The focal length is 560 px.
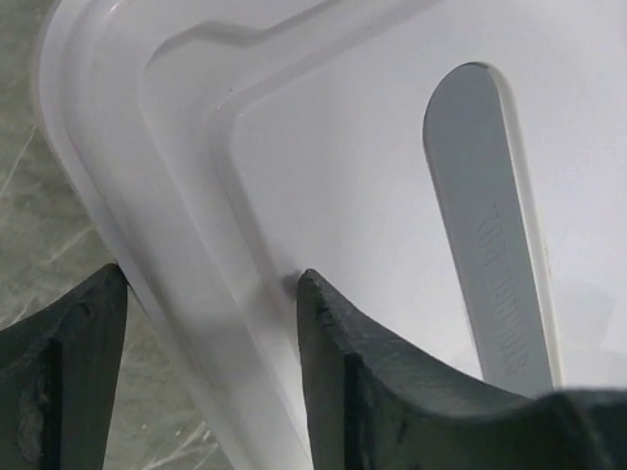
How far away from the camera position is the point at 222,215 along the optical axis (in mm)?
133

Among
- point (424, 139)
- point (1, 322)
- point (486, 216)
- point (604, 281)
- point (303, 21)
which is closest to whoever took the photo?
point (303, 21)

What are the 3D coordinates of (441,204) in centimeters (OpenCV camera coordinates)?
(3.7, -0.9, 17.3)

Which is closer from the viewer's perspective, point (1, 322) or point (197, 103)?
point (197, 103)

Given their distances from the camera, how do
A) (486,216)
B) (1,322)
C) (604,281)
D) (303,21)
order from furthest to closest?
(1,322) > (604,281) > (486,216) > (303,21)

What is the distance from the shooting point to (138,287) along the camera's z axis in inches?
5.14

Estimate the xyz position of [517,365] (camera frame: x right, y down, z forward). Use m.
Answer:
(0.074, 0.048, 0.219)

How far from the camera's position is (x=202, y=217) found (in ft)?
0.428

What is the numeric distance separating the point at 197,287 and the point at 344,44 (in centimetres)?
7.1

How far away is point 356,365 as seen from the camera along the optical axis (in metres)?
0.085

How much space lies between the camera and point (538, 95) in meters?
0.183

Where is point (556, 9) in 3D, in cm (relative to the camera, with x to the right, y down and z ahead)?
(7.4, -6.9, 17.7)

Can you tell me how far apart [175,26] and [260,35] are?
0.068 feet

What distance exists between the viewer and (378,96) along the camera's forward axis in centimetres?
14.9

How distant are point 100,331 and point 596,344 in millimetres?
209

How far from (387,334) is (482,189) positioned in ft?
0.311

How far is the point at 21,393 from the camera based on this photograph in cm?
6.8

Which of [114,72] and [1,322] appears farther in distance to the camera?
[1,322]

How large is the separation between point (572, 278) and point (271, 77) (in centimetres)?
14.8

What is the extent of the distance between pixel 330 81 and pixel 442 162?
1.85 inches

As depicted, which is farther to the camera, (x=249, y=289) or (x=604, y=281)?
(x=604, y=281)

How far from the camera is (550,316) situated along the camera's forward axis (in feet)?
0.724

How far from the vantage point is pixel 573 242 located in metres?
0.214
